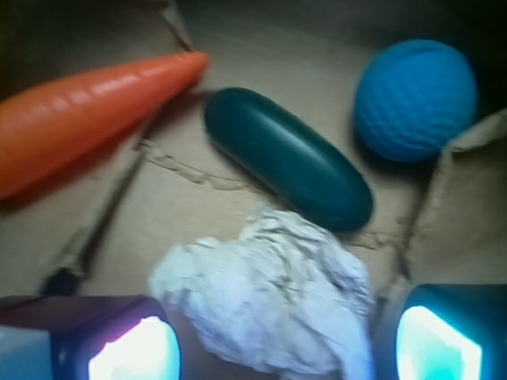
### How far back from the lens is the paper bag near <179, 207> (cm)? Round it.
The depth is 11 cm.

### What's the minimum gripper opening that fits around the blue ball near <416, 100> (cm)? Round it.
4 cm or so.

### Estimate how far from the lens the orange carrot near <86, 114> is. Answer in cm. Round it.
It's about 9 cm away.

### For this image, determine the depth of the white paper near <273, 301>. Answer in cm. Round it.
That's 7 cm.

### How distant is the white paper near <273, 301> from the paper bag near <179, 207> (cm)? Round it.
Just about 5 cm.

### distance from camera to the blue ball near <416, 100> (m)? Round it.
The depth is 0.08 m.

